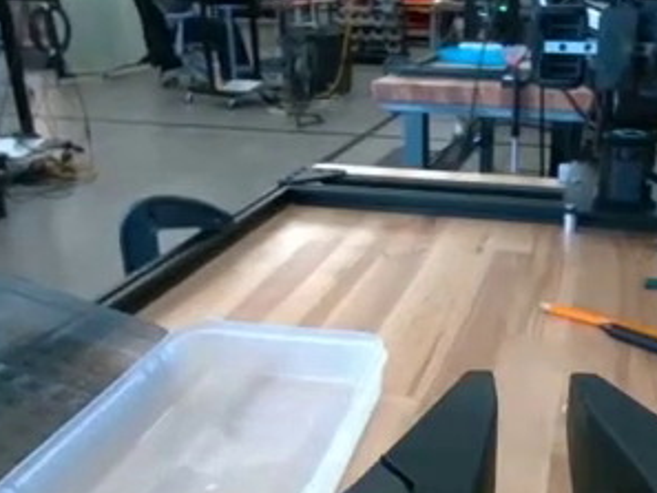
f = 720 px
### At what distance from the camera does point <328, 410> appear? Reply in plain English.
About 42.2 centimetres from the camera.

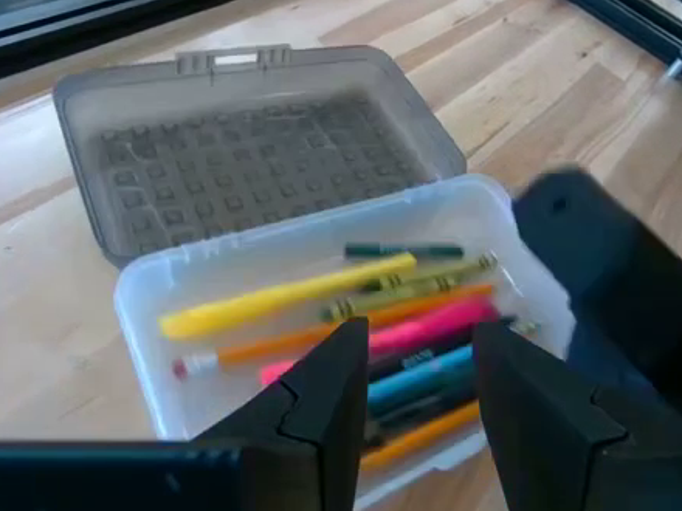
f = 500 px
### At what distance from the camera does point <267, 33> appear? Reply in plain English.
About 41.1 centimetres from the camera.

